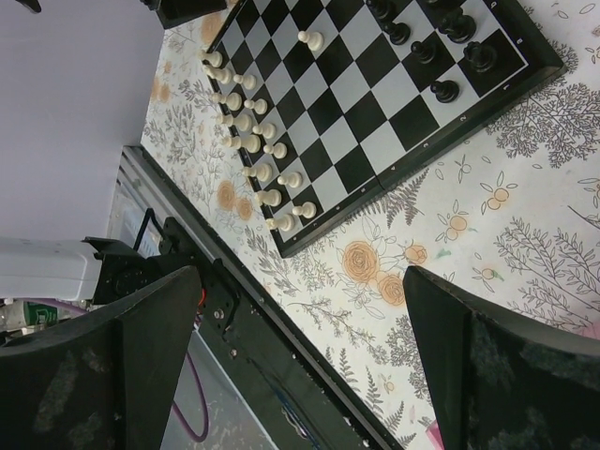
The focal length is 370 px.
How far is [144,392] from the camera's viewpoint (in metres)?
0.100

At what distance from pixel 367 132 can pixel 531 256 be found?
0.508 feet

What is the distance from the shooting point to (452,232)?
0.286 metres

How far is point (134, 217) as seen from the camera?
67.1 cm

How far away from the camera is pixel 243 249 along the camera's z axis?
463mm

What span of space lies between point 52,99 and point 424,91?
1.861 ft

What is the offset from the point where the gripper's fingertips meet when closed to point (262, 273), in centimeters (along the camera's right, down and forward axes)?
(-4.8, 3.4, 29.2)

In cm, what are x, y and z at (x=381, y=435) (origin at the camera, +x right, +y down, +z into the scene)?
(7.3, 19.6, 34.5)

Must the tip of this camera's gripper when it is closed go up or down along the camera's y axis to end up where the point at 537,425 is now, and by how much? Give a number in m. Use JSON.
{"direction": "down", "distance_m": 0.017}

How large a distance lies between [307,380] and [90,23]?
0.579 m

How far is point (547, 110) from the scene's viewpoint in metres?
0.237

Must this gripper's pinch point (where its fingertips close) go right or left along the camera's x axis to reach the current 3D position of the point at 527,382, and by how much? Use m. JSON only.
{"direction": "right", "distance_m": 0.043}

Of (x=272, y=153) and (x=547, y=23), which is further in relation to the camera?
(x=272, y=153)

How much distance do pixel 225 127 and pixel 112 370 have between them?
42.1 centimetres

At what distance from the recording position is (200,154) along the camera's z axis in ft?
1.677

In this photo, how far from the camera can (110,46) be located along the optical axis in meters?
0.565

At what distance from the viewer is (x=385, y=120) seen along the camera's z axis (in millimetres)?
298

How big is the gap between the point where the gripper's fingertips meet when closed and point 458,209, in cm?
18.1

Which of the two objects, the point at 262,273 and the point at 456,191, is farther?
the point at 262,273

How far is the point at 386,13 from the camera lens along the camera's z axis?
0.286 meters

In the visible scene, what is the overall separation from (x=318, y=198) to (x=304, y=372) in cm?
19.5

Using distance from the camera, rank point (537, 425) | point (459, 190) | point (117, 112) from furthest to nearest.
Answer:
point (117, 112) > point (459, 190) > point (537, 425)

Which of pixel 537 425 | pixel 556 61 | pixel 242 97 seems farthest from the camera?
pixel 242 97

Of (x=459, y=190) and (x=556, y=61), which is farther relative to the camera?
(x=459, y=190)

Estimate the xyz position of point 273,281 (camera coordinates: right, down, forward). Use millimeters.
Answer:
(-36, 61, 429)

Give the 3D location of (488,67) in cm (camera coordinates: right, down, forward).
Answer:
(12.3, -10.7, 24.2)

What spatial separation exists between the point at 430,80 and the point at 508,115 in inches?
2.37
